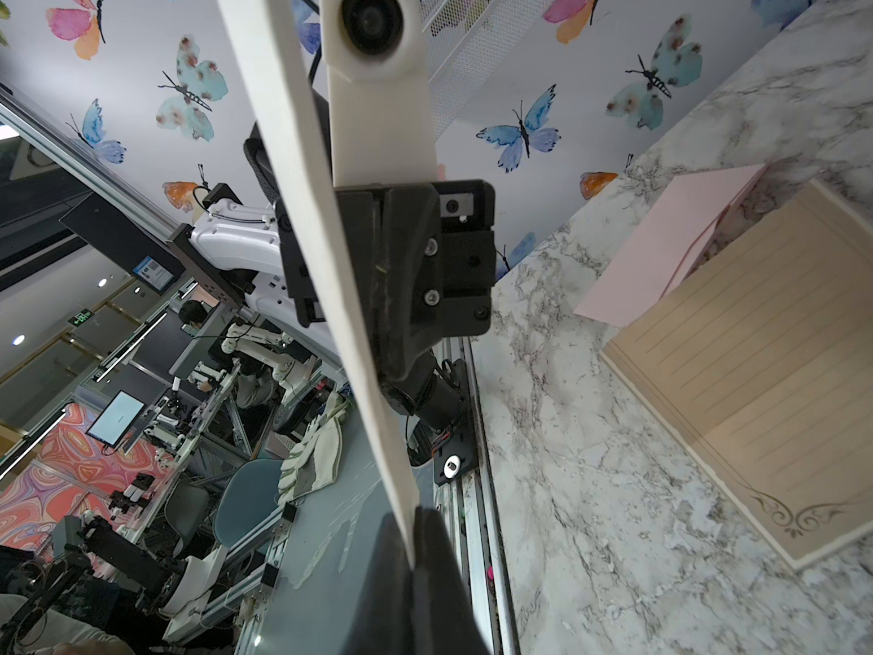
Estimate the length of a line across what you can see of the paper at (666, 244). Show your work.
Real span ≈ 22.0 cm
Edge pixels: (607, 323), (723, 169)
Span in the image = √((723 − 607)² + (323 − 169)²) = 193 px
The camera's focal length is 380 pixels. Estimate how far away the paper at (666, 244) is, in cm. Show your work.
Depth = focal length × real span / span in the image = 380 × 22.0 / 193 = 43.3 cm
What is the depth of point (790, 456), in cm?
25.9
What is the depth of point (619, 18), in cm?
58.5
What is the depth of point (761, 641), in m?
0.22
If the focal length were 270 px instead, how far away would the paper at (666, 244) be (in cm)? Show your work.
Depth = focal length × real span / span in the image = 270 × 22.0 / 193 = 30.8 cm
